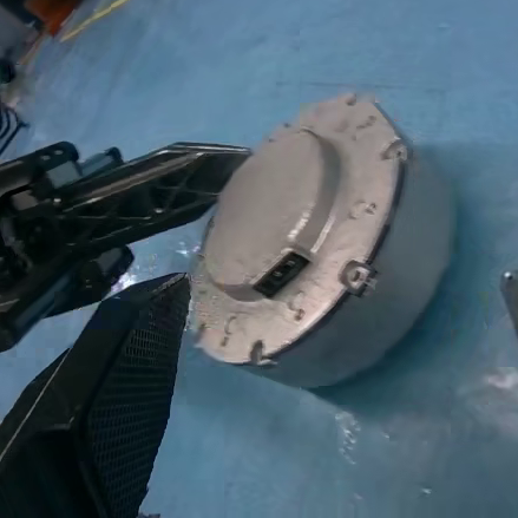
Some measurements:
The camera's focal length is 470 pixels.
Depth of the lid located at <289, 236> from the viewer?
Its depth is about 5.2 inches.
